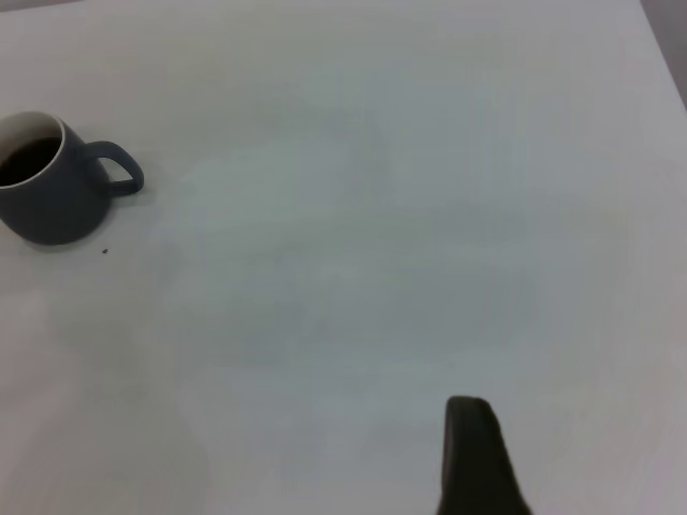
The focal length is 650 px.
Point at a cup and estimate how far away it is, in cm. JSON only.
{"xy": [48, 188], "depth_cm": 50.7}
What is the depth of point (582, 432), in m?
0.457
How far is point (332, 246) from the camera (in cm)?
54.3
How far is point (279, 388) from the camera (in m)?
0.487
